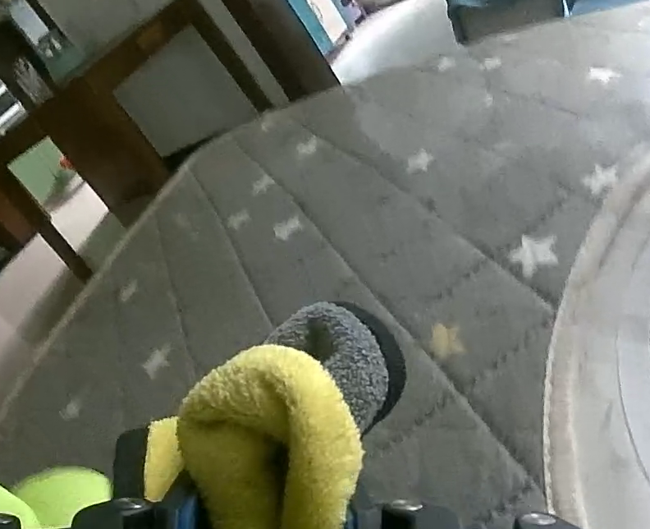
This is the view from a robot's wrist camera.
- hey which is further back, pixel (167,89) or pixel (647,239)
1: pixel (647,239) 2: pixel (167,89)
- 2
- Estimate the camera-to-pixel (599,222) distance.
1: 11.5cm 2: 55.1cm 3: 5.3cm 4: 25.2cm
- 4
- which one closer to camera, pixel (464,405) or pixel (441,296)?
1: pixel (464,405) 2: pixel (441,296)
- 1
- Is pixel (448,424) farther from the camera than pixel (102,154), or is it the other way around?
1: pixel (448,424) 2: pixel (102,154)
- 2
